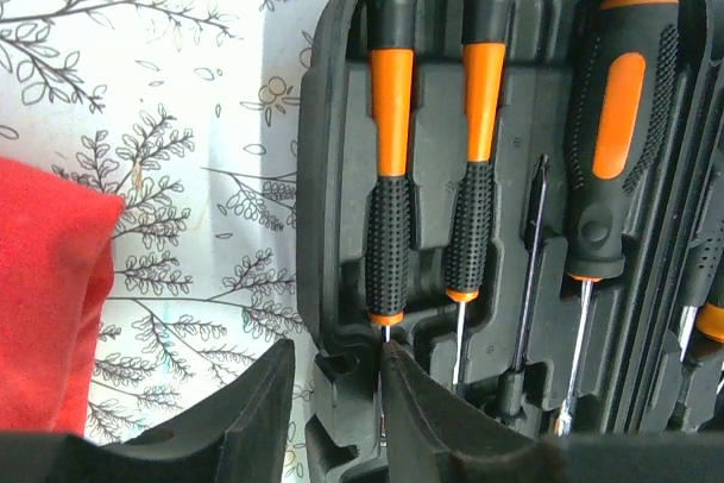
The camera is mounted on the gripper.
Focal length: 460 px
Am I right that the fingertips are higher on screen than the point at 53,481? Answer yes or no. Yes.
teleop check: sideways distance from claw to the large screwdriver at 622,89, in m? Approximately 0.082 m right.
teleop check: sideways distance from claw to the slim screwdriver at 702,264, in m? Approximately 0.156 m right.
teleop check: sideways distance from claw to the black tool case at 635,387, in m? Approximately 0.132 m right.
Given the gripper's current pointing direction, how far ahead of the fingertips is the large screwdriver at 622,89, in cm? Around 4.5 cm forward.
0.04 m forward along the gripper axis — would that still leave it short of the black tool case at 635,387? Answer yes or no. no
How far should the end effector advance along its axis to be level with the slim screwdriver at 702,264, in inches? Looks like 2.1 in.
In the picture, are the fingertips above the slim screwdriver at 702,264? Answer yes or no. No.
